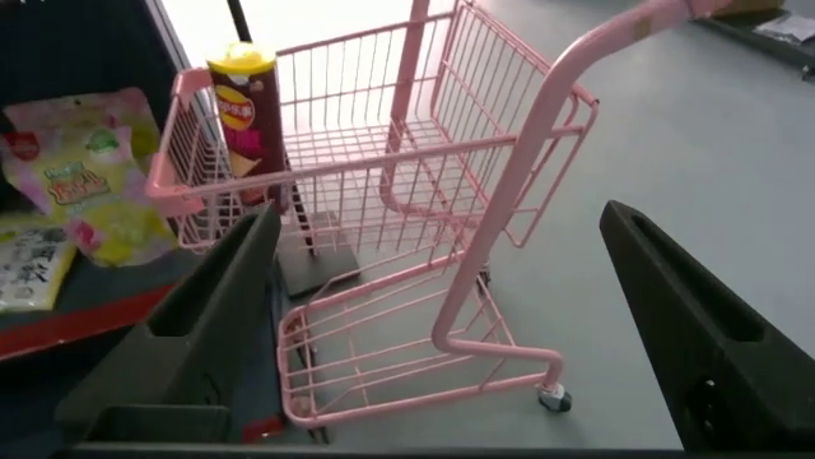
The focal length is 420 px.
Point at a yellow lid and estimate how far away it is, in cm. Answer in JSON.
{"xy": [245, 59], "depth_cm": 42.4}
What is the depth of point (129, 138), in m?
0.548
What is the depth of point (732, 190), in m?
1.543
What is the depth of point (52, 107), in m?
0.588
